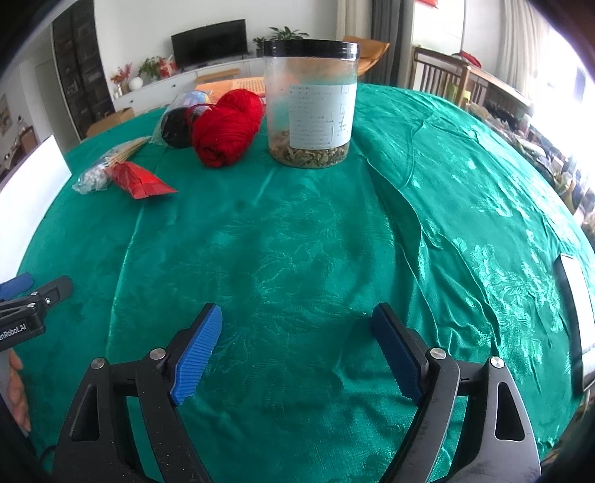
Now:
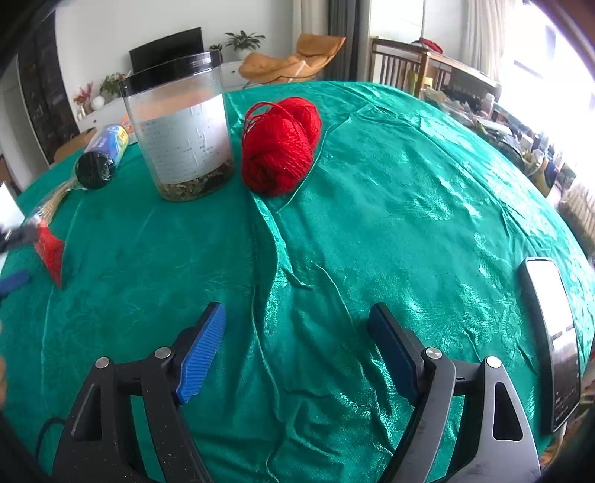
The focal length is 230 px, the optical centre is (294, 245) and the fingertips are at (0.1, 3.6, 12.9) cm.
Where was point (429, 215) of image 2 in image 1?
[497, 211]
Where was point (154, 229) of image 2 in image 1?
[281, 188]
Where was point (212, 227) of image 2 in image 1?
[347, 193]
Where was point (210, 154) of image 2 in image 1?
[343, 130]
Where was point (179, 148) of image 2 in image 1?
[323, 117]
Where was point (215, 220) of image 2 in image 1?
[348, 188]
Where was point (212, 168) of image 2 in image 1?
[341, 144]
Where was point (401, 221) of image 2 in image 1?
[483, 213]
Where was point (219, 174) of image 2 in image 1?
[342, 151]
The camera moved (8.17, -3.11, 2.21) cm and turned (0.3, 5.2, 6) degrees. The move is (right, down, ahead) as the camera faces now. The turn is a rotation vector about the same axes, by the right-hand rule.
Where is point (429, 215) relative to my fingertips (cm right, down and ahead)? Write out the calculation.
Same point in image 1: (497, 211)
Lens distortion: too large to triangulate
Depth: about 16.6 cm
Right of the camera: about 11.2 cm
Down from the camera: about -2.5 cm
From the fingertips = (right, down, depth) - fingertips = (11.2, -2.5, 16.6) - (0.1, 3.6, 12.9) = (11.1, -6.1, 3.7) cm
If I closed now, would that point be between the fingertips? no
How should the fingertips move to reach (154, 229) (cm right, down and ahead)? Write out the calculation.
Same point in image 1: (281, 188)
Lens distortion: too large to triangulate
Depth: about 16.2 cm
Right of the camera: about -11.4 cm
Down from the camera: about -1.3 cm
From the fingertips = (right, down, depth) - fingertips = (-11.4, -1.3, 16.2) - (0.1, 3.6, 12.9) = (-11.5, -4.9, 3.3) cm
If I closed now, would that point be between the fingertips? no
